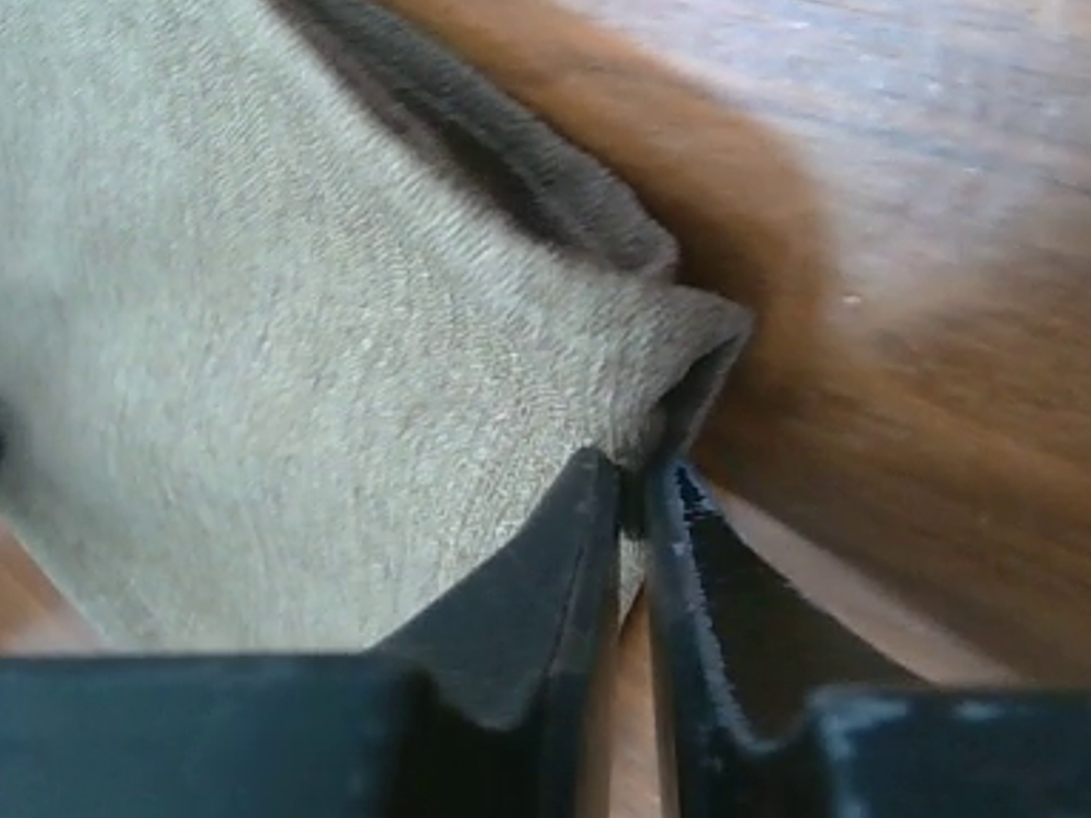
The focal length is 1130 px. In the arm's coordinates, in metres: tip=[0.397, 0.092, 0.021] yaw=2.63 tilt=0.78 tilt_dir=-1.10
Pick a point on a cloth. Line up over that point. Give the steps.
Cloth: pixel (309, 303)
Spot straight below the gripper: (679, 437)
Gap right in the image: about -0.083 m
Gap up in the image: about -0.003 m
Image right, in the arm's axes = (cos(yaw), sin(yaw)) = (cos(2.63), sin(2.63)) = (-0.872, 0.490)
Image up, in the arm's axes = (-sin(yaw), cos(yaw)) = (-0.490, -0.872)
Move = gap right * image right + gap up * image up = -0.083 * (-0.872, 0.490) + (-0.003) * (-0.490, -0.872) = (0.074, -0.038) m
New position = tip + move = (0.397, 0.092) + (0.074, -0.038) = (0.471, 0.054) m
Distance to move = sqrt(0.074^2 + (-0.038)^2) = 0.083 m
Lined up before the move (within 0.02 m)? 0.083 >= 0.02, so no
